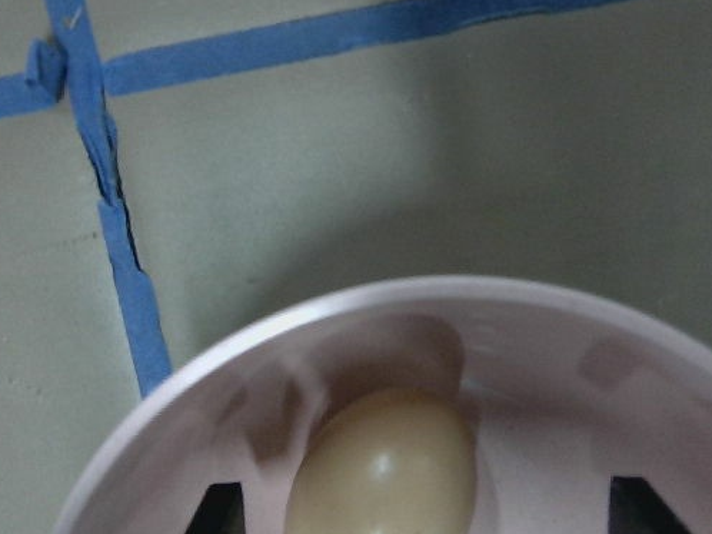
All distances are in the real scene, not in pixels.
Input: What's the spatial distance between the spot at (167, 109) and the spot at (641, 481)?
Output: 14.2 cm.
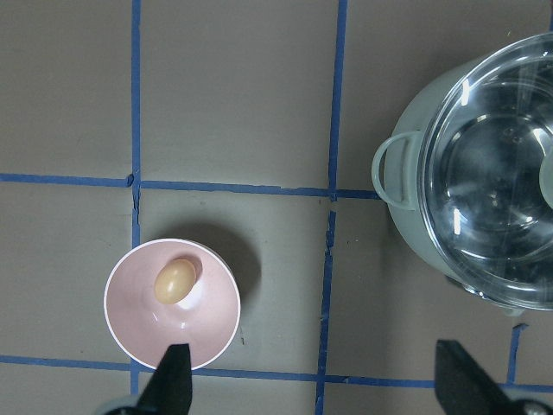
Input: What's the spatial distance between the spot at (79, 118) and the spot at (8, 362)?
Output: 33.3 cm.
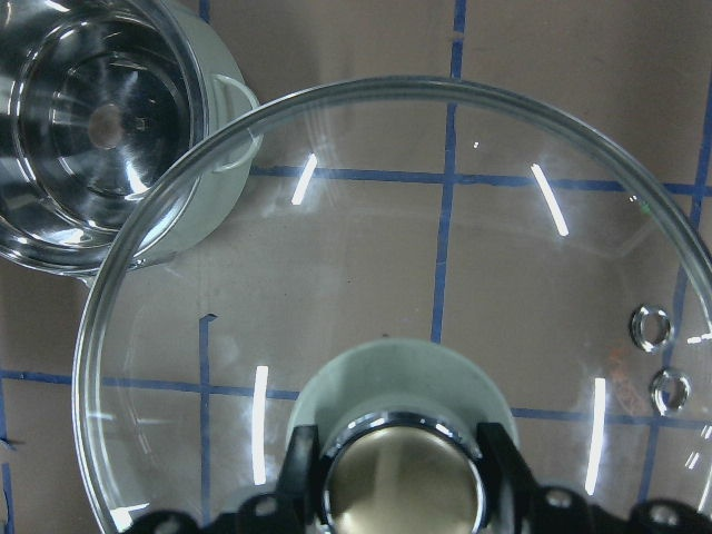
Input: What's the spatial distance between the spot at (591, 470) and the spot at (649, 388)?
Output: 10.5 cm.
